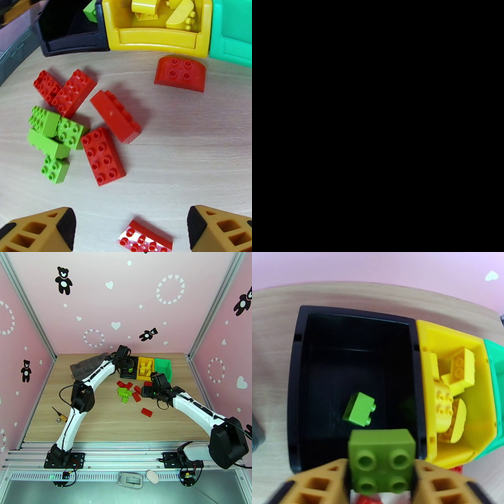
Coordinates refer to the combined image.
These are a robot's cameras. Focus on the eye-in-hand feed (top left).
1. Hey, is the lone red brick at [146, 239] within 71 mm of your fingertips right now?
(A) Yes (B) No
B
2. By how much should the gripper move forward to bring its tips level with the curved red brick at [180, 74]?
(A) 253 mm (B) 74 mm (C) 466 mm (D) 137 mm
D
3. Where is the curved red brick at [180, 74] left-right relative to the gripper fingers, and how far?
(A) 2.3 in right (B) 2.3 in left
A
